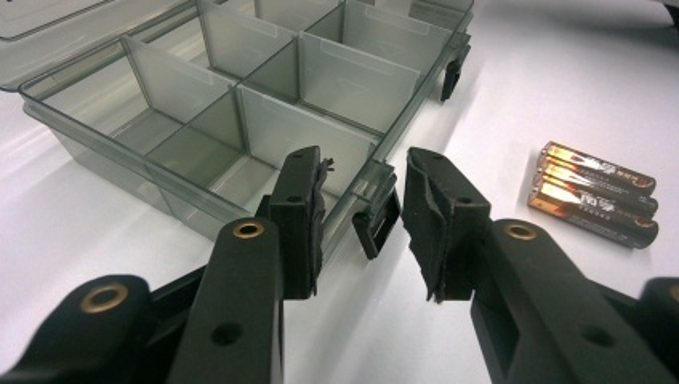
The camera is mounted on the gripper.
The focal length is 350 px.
To put the battery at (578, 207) where the lid is, should it go right or left in the photo?
Answer:
Left.
is the battery narrow enough for a gripper opening of 0.03 meters?
Answer:
Yes.
is the lid closer to the camera than the battery or farther? one word please
Answer:
Farther.
Image question: is the lid up or down from the battery?
Answer:
Up.
